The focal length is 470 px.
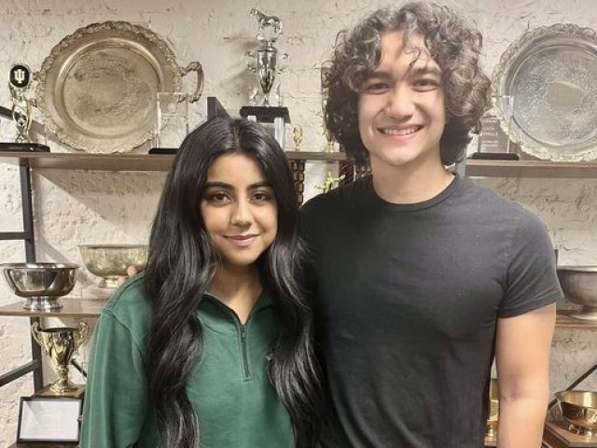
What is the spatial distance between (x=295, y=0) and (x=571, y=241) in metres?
1.28

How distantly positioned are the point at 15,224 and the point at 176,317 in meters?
1.22

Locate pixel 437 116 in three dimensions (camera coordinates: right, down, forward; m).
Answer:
(0.24, -0.19, 0.83)

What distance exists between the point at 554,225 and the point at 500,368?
1.00m

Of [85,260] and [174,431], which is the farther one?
[85,260]

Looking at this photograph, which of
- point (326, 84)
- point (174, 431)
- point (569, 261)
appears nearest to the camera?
point (174, 431)

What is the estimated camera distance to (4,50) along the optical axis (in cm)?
166

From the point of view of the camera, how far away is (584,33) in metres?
1.47

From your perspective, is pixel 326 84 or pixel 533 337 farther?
pixel 326 84

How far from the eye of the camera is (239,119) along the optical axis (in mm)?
848

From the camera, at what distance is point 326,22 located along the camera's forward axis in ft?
5.37

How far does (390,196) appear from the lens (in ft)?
2.93

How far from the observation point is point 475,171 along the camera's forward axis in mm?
1514

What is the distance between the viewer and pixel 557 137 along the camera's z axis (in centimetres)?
151

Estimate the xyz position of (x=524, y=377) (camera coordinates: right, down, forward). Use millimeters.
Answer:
(398, 270, 831)

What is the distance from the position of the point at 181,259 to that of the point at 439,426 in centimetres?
55

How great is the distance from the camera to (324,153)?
1390mm

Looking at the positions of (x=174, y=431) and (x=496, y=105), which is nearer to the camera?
(x=174, y=431)

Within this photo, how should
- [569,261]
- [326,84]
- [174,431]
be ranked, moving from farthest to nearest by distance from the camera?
1. [569,261]
2. [326,84]
3. [174,431]

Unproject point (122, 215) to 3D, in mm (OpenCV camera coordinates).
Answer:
(-627, -32, 1681)

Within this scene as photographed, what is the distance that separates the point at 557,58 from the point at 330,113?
965 mm

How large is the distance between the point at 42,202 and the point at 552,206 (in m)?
1.81

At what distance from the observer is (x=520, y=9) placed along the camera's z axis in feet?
5.31
